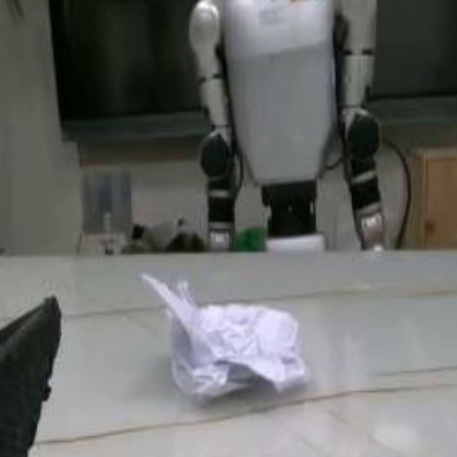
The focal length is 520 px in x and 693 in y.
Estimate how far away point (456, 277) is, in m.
0.71
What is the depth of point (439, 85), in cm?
207.8
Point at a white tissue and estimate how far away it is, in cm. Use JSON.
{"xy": [226, 347], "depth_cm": 46.2}
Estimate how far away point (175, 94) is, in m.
2.29
